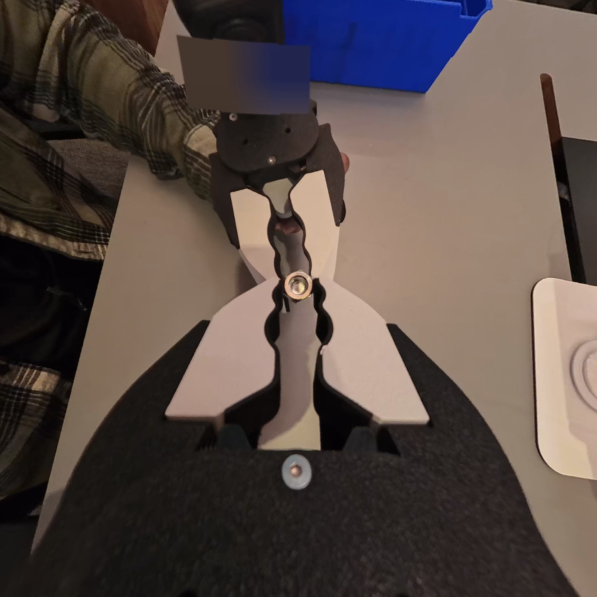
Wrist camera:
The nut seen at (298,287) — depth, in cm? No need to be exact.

Around 14 cm.

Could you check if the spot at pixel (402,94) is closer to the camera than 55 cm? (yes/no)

Yes.

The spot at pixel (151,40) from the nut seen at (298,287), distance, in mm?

They're about 740 mm apart.

